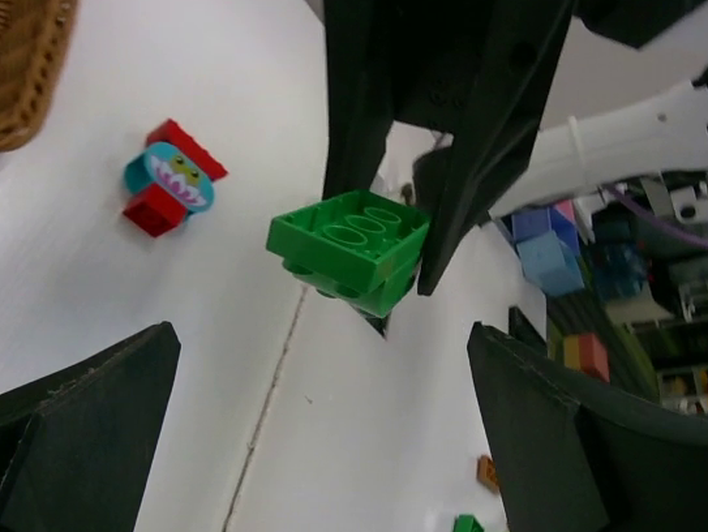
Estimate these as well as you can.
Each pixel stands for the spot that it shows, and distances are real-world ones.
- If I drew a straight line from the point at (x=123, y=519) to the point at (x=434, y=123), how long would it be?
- 183 millimetres.
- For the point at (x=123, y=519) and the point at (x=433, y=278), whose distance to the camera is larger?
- The point at (x=433, y=278).
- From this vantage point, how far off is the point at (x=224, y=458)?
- 386 millimetres.
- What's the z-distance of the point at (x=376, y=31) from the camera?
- 175 millimetres.
